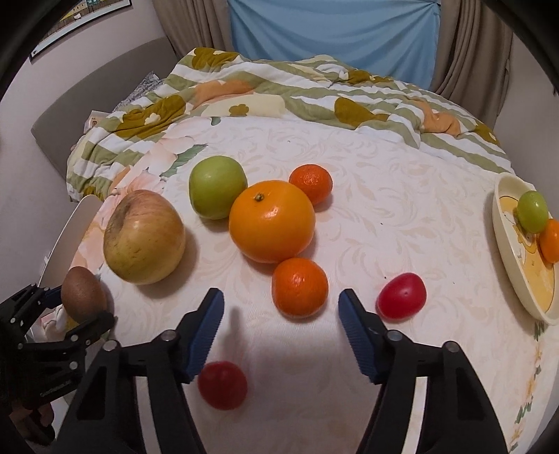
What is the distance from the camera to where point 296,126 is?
248 mm

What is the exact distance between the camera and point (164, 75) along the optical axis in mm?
954

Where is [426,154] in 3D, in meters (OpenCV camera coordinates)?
(0.186, -0.107, 0.209)

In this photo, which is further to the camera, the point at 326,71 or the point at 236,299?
the point at 326,71

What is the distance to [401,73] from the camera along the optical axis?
0.876 meters

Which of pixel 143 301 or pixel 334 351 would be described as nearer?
pixel 334 351

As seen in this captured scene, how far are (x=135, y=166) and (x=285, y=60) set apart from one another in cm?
138.5

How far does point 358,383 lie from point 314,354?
38 mm

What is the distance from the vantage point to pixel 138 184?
0.229m

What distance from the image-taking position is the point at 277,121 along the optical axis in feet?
0.849

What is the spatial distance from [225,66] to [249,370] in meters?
1.019

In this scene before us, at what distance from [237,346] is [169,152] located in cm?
26.1

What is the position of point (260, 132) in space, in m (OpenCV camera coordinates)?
(-0.025, -0.134, 0.248)

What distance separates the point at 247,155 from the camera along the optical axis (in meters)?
0.225

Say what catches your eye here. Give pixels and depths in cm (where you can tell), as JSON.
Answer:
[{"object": "green apple", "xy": [217, 186], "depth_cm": 15.0}, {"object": "striped floral quilt", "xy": [280, 87], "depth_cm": 66.9}, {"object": "green fruit", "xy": [532, 211]}, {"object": "small tangerine", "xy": [299, 288], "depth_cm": 11.7}, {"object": "large yellow-red apple", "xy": [144, 237], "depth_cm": 11.8}, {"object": "red tomato", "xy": [402, 295], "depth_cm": 11.5}]

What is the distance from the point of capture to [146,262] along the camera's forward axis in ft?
0.398

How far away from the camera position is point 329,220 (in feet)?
0.566
